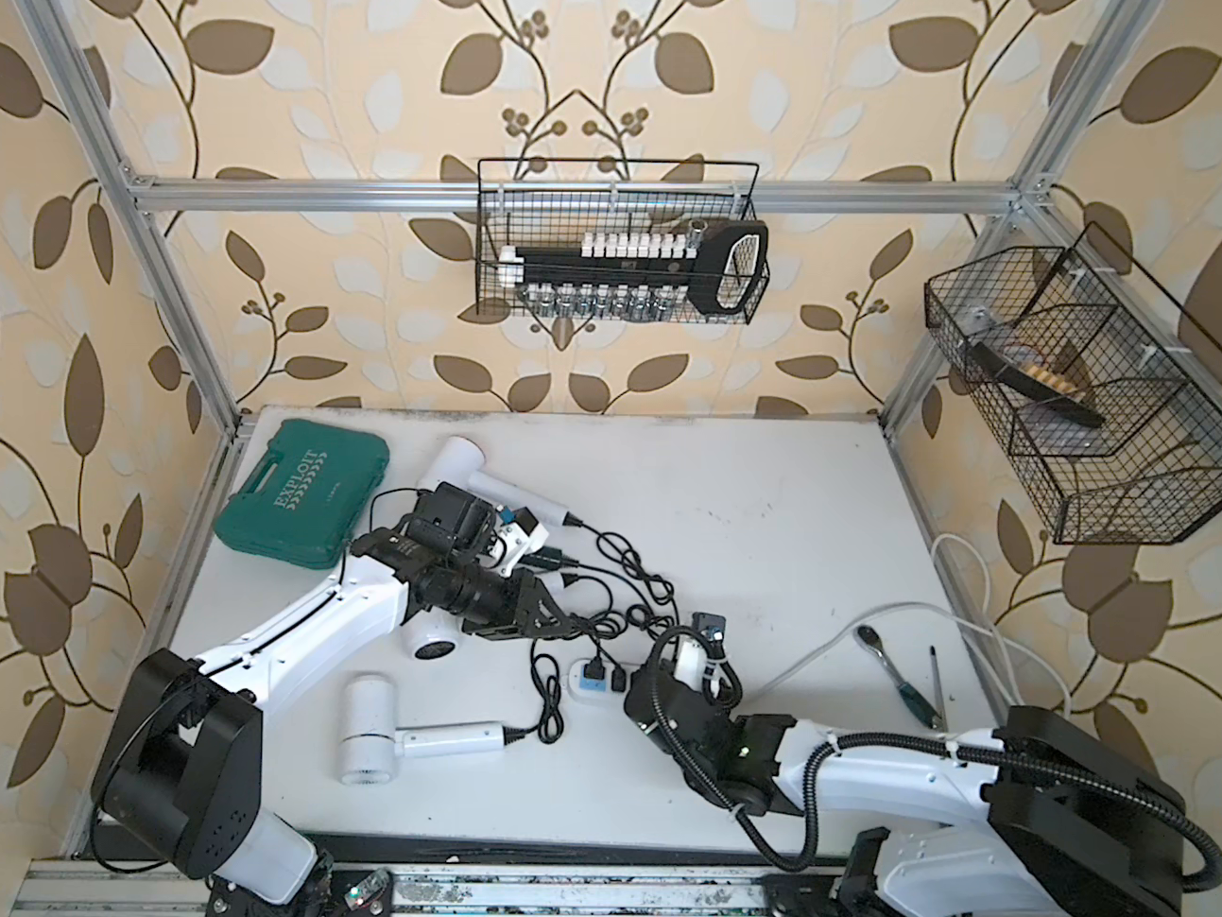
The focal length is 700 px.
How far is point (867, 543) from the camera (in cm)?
105.4
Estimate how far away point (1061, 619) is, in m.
0.887
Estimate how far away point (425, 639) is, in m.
0.909
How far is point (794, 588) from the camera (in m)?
1.011
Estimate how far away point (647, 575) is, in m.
1.001
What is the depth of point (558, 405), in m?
1.250
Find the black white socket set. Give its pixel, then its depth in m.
(723, 268), 0.857 m
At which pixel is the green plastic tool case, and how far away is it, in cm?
(301, 496), 105.6 cm
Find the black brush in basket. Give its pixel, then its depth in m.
(1051, 387), 0.762 m
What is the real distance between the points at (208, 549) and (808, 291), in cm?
100.4
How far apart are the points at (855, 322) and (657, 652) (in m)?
0.732
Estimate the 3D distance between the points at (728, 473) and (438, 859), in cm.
71.9
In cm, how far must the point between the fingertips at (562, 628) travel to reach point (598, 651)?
9.1
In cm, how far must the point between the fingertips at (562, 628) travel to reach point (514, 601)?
10.8
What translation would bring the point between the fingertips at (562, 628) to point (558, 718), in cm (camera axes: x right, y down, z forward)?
-0.1, 13.1, 8.2
